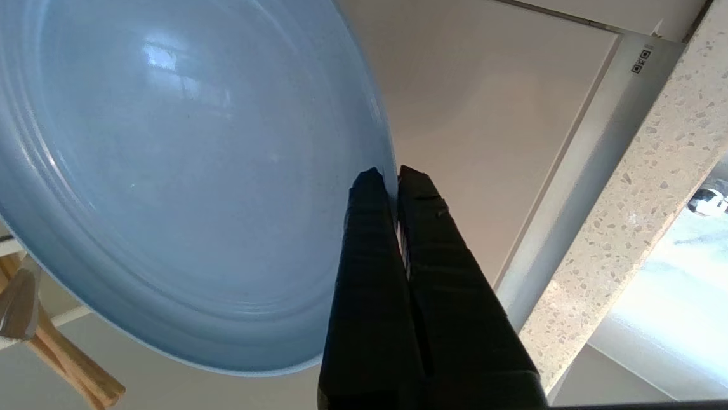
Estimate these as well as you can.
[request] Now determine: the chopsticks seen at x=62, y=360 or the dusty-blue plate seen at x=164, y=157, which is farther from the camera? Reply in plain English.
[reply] In this photo, of the chopsticks seen at x=62, y=360 and the dusty-blue plate seen at x=164, y=157, the more distant one is the chopsticks.
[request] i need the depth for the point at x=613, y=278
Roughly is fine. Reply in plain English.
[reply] The camera sees the point at x=613, y=278 at a depth of 9 inches.
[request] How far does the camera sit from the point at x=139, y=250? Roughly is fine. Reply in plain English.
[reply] The depth of the point at x=139, y=250 is 8 inches.
